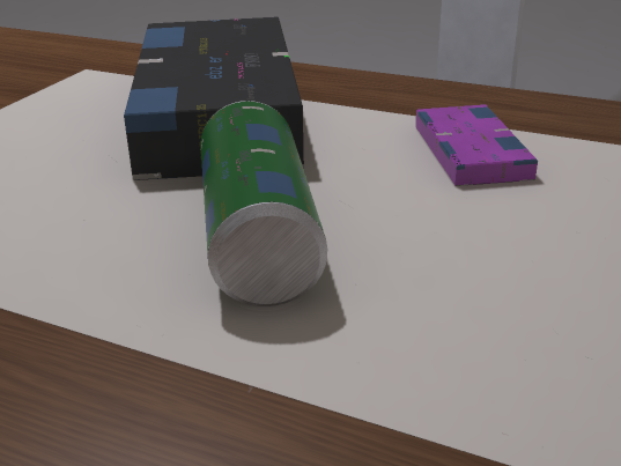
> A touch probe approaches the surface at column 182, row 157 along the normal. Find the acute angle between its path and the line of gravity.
90°
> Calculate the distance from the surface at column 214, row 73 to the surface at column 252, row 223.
21 cm
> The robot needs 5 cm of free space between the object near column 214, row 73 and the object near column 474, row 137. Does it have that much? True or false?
True
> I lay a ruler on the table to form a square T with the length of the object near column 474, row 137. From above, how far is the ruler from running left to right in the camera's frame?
7°
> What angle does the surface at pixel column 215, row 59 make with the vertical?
90°
